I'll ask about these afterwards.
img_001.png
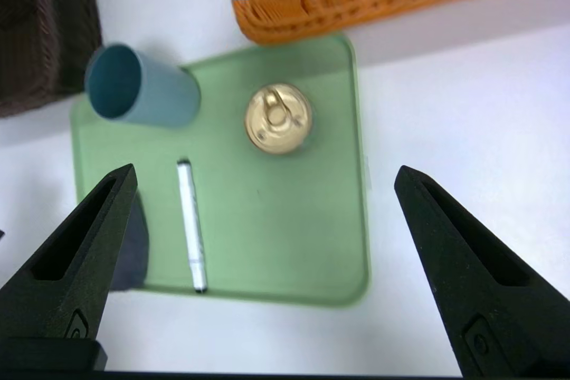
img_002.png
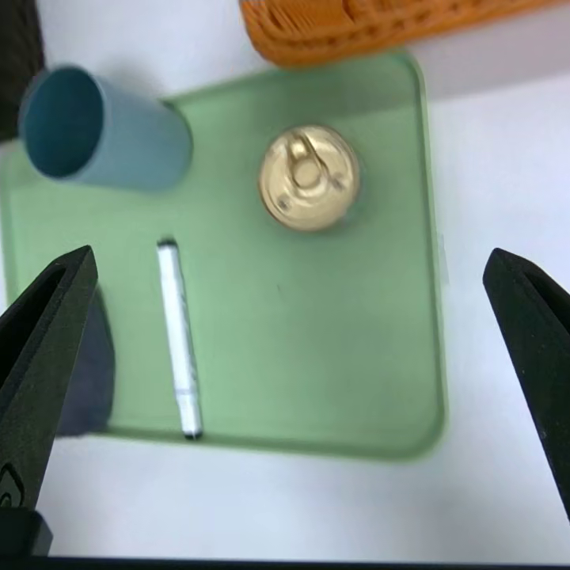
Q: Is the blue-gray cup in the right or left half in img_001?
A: left
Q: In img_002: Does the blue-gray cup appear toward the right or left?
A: left
